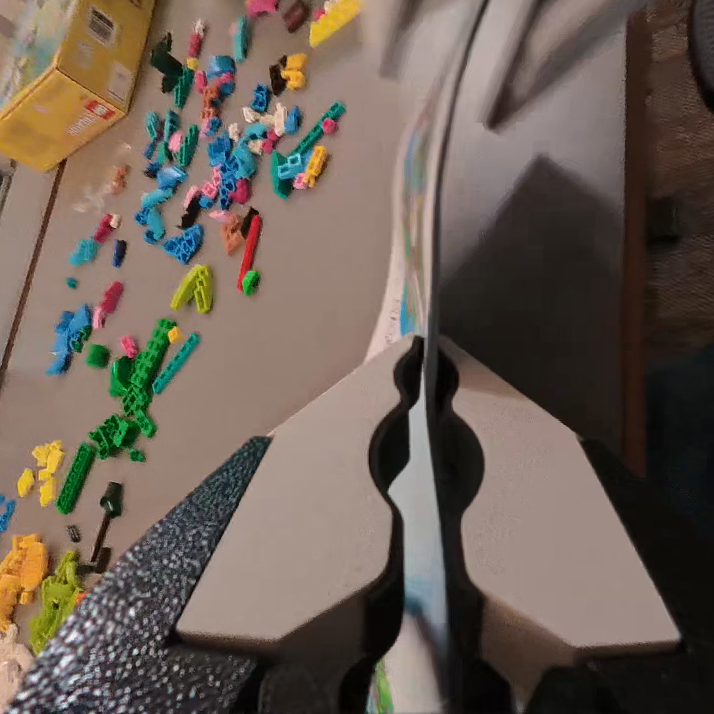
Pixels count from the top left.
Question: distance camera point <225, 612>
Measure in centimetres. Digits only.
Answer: 6.7

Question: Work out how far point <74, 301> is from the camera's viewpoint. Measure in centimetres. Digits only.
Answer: 49.9

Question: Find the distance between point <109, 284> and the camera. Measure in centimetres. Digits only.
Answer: 46.3

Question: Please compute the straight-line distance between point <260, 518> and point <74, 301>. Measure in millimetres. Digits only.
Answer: 479

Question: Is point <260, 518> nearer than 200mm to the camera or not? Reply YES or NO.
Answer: YES

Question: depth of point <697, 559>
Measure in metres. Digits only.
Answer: 0.066

